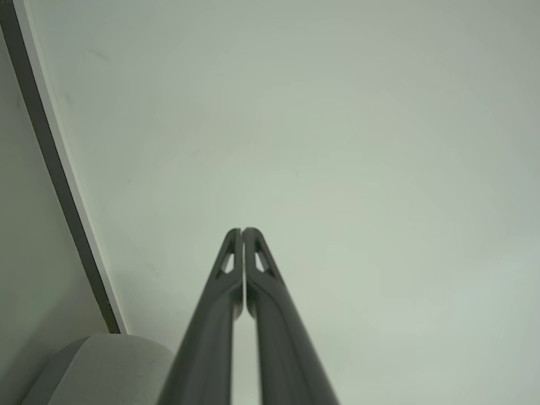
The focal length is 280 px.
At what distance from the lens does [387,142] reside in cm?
65.6

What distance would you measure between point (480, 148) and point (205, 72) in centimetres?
63.4

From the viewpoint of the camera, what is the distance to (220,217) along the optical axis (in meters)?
0.71

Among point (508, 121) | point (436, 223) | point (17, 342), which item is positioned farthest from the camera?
point (436, 223)

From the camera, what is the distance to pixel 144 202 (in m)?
0.68

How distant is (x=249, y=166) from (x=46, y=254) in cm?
55.1

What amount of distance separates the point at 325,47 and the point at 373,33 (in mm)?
92

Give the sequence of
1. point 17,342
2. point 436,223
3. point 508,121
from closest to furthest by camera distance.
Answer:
point 17,342 < point 508,121 < point 436,223

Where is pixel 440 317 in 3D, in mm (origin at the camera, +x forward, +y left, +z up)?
(921, -549, -372)

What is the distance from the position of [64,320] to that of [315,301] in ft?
2.40

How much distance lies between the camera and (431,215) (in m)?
0.75

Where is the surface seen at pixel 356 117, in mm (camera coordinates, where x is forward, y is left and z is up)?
(627, -185, 184)

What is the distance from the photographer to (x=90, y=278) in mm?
774

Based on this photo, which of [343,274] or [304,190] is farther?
[343,274]

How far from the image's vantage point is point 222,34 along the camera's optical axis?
535mm

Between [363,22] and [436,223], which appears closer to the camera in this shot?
[363,22]

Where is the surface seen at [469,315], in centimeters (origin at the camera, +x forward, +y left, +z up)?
(91.6, -63.8, -36.1)

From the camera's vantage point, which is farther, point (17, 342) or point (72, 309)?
point (72, 309)

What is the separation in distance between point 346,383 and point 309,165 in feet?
3.01

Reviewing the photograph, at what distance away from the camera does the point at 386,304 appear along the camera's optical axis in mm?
885

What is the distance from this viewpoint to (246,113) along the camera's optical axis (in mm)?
605

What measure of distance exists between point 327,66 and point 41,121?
637 mm

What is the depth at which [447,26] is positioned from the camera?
0.56m
